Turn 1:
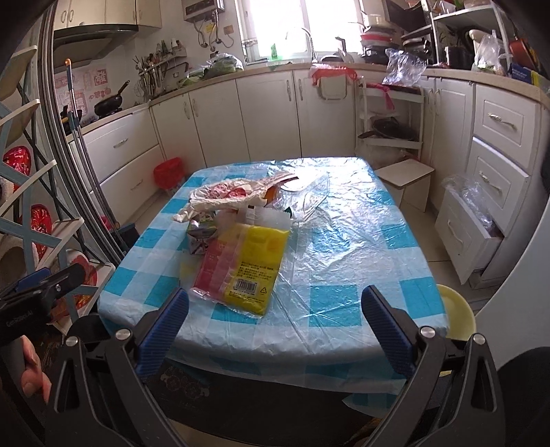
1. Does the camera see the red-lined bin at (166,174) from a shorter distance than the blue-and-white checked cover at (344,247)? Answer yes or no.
no
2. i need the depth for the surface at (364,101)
34.9 inches
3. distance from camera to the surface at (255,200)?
11.3 inches
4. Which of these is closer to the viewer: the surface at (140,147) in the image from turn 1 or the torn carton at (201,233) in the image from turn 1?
the torn carton at (201,233) in the image from turn 1
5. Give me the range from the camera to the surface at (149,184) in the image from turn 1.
52.1 inches
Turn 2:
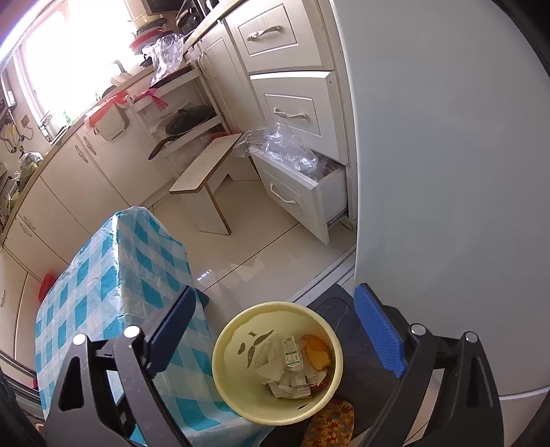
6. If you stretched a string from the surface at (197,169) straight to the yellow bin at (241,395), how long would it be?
28.9 inches
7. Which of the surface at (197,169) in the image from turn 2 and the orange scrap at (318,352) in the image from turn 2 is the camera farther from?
the surface at (197,169) in the image from turn 2
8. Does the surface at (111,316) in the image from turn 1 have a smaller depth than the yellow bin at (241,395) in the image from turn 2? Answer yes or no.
yes
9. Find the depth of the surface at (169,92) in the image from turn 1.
45.2 inches
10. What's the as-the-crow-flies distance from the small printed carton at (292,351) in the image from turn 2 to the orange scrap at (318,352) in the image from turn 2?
2.3 inches
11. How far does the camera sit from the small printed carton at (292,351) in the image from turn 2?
16.3 inches
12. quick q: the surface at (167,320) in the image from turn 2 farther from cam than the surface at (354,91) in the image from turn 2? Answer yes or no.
no
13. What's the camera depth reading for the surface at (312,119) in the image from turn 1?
46.7 inches
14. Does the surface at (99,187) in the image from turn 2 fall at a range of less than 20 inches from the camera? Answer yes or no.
no
